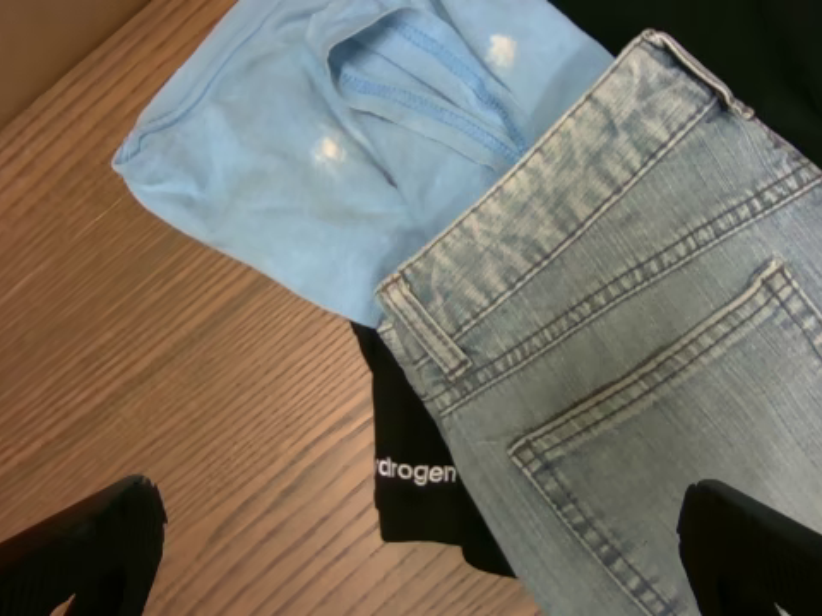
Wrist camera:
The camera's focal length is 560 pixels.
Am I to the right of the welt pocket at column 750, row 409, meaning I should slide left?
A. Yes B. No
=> B
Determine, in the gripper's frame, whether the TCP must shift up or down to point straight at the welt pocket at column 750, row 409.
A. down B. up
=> A
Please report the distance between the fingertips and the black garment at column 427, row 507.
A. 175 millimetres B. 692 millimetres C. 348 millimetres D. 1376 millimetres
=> A
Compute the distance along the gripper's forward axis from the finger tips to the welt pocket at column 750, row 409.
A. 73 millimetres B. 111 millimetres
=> B
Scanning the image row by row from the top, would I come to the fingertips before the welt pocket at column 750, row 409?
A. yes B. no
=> B
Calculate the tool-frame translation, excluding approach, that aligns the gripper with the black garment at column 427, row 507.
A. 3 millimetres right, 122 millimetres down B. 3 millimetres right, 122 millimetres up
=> A
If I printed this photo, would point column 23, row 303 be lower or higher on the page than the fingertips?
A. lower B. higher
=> B
